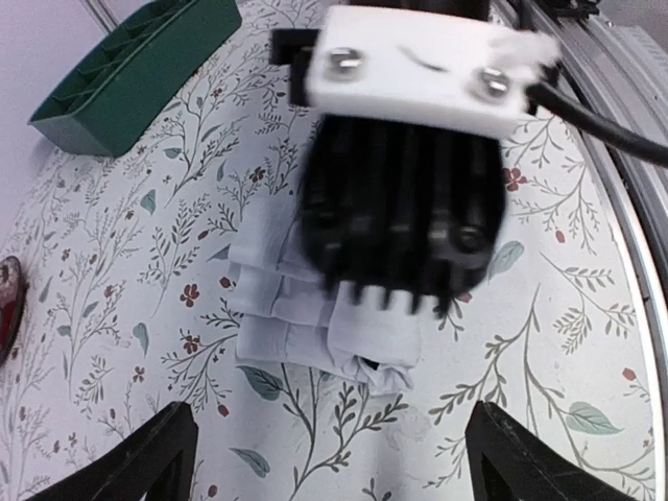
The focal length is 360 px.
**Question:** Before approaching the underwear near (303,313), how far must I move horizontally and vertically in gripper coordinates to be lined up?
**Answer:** left 15 millimetres and down 25 millimetres

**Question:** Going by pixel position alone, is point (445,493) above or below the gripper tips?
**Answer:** below

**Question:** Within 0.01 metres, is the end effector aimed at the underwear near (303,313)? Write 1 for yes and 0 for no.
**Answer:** 0

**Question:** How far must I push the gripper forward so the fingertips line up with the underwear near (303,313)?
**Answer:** 90 millimetres

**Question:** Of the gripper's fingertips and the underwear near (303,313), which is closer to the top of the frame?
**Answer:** the underwear near (303,313)

